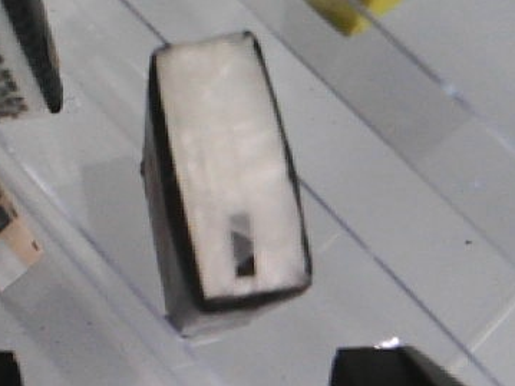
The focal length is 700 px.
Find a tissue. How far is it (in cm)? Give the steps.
Position in the image: (224, 177)
Edge pixels: (196, 42), (245, 318)
Span in the image = √((245 - 196)² + (318 - 42)²) = 280 px
True span ≈ 5.6 cm
Distance from the camera = focal length · true span / span in the image = 700 · 5.6 / 280 = 14.0 cm
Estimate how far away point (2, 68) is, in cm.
18.3
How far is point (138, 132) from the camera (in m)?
0.298
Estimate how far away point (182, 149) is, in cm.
13.8
